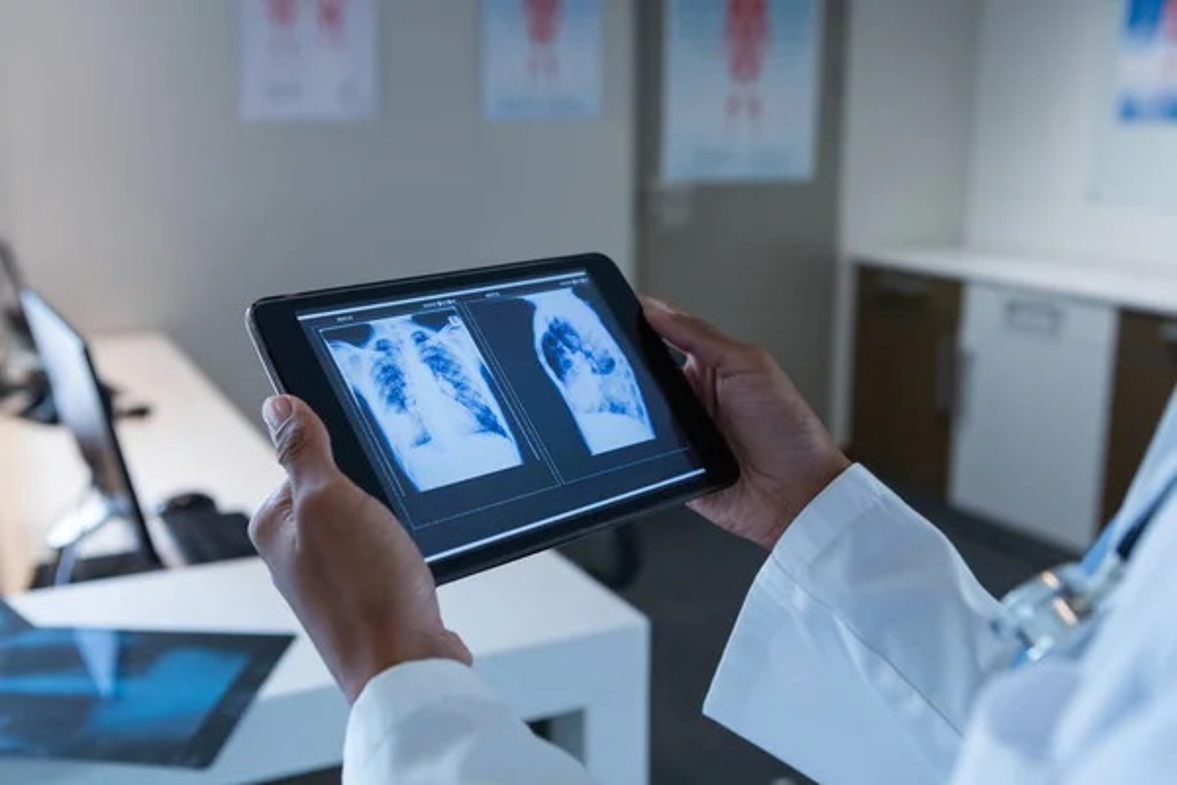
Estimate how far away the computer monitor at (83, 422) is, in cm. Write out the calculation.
Endpoints: (23, 290), (158, 560)
Actual size: about 38.0 cm
Apparent size = sqrt((158 - 23)^2 + (560 - 290)^2) = 302 px
Focal length: about 1280 px
Depth = focal length * actual size / apparent size = 1280 * 38.0 / 302 = 161.1 cm
